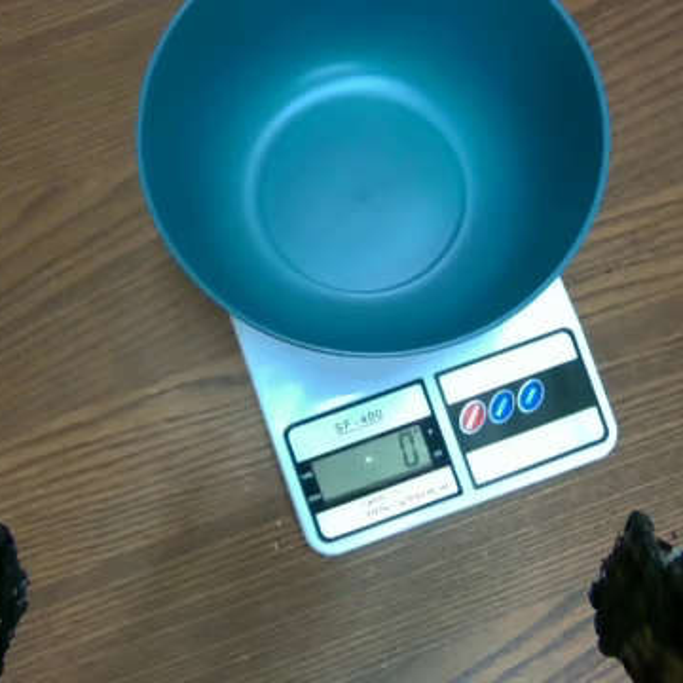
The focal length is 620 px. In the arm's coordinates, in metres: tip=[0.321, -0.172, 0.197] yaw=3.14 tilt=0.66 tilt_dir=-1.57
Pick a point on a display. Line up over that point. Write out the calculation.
Display: pixel (372, 463)
Spot straight below the gripper: (320, 502)
Offset right in the picture ≈ 0.024 m
Offset up in the picture ≈ 0.017 m
Picture right, in the arm's axes = (cos(yaw), sin(yaw)) = (cos(3.14), sin(3.14)) = (-1.000, 0.002)
Picture up, in the arm's axes = (-sin(yaw), cos(yaw)) = (-0.002, -1.000)
Move = offset right × picture right + offset up × picture up = 0.024 × (-1.000, 0.002) + 0.017 × (-0.002, -1.000) = (-0.024, -0.017) m
New position = tip + move = (0.321, -0.172) + (-0.024, -0.017) = (0.297, -0.189) m
Length of the move = √((-0.024)² + (-0.017)²) = 0.029 m
Lined up already (within 0.02 m)? 0.029 ≥ 0.02, so no
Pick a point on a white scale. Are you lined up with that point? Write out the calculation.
White scale: pixel (416, 435)
Spot straight below the gripper: (320, 502)
Offset right in the picture ≈ 0.044 m
Offset up in the picture ≈ 0.030 m
Picture right, in the arm's axes = (cos(yaw), sin(yaw)) = (cos(3.14), sin(3.14)) = (-1.000, 0.002)
Picture up, in the arm's axes = (-sin(yaw), cos(yaw)) = (-0.002, -1.000)
Move = offset right × picture right + offset up × picture up = 0.044 × (-1.000, 0.002) + 0.030 × (-0.002, -1.000) = (-0.044, -0.030) m
New position = tip + move = (0.321, -0.172) + (-0.044, -0.030) = (0.277, -0.202) m
Length of the move = √((-0.044)² + (-0.030)²) = 0.053 m
Lined up (within 0.02 m)? 0.053 ≥ 0.02, so no
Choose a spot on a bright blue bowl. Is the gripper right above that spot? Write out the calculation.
Bright blue bowl: pixel (378, 131)
Spot straight below the gripper: (320, 502)
Offset right in the picture ≈ 0.025 m
Offset up in the picture ≈ 0.168 m
Picture right, in the arm's axes = (cos(yaw), sin(yaw)) = (cos(3.14), sin(3.14)) = (-1.000, 0.002)
Picture up, in the arm's axes = (-sin(yaw), cos(yaw)) = (-0.002, -1.000)
Move = offset right × picture right + offset up × picture up = 0.025 × (-1.000, 0.002) + 0.168 × (-0.002, -1.000) = (-0.025, -0.168) m
New position = tip + move = (0.321, -0.172) + (-0.025, -0.168) = (0.296, -0.340) m
Length of the move = √((-0.025)² + (-0.168)²) = 0.170 m
Lined up (within 0.02 m)? 0.170 ≥ 0.02, so no
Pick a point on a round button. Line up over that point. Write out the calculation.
Round button: pixel (534, 387)
Spot straight below the gripper: (320, 502)
Offset right in the picture ≈ 0.098 m
Offset up in the picture ≈ 0.052 m
Picture right, in the arm's axes = (cos(yaw), sin(yaw)) = (cos(3.14), sin(3.14)) = (-1.000, 0.002)
Picture up, in the arm's axes = (-sin(yaw), cos(yaw)) = (-0.002, -1.000)
Move = offset right × picture right + offset up × picture up = 0.098 × (-1.000, 0.002) + 0.052 × (-0.002, -1.000) = (-0.098, -0.052) m
New position = tip + move = (0.321, -0.172) + (-0.098, -0.052) = (0.223, -0.224) m
Length of the move = √((-0.098)² + (-0.052)²) = 0.111 m
Lined up already (within 0.02 m)? 0.111 ≥ 0.02, so no
